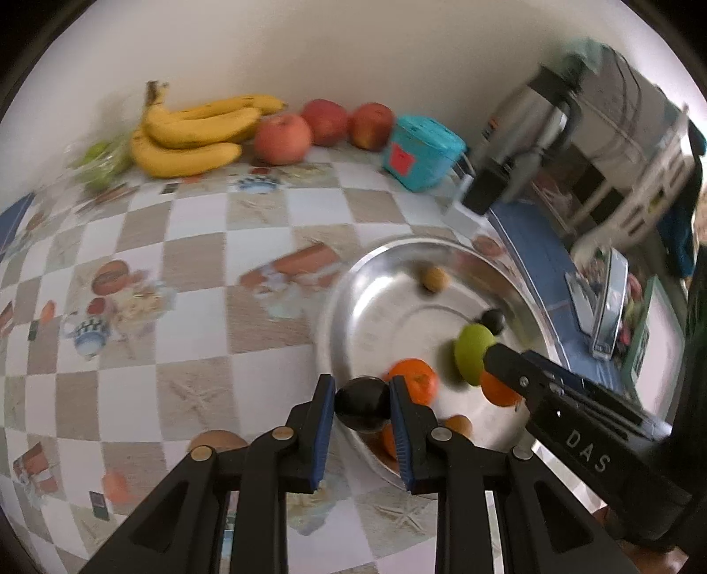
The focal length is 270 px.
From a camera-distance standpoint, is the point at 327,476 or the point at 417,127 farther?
the point at 417,127

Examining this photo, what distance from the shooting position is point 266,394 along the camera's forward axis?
184 mm

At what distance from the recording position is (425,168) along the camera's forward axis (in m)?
0.301

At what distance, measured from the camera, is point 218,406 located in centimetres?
17.0

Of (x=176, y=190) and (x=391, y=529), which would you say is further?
(x=176, y=190)

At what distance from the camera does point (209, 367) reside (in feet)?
0.592

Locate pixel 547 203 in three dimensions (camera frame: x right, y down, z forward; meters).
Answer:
(0.425, -0.241, 0.468)

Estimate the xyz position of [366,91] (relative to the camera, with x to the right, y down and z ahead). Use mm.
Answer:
(14, -362, 341)

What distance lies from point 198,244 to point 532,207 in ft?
1.857

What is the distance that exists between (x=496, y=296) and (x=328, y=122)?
309 mm

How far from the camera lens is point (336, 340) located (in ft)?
0.644

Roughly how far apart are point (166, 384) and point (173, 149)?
0.912ft

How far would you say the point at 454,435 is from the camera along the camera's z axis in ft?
0.248

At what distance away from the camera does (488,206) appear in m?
0.287

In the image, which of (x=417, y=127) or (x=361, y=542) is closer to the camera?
(x=361, y=542)

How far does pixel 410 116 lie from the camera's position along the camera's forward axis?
0.921ft

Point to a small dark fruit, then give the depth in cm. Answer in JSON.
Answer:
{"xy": [362, 402], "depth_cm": 11.0}

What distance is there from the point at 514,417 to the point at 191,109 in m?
0.519
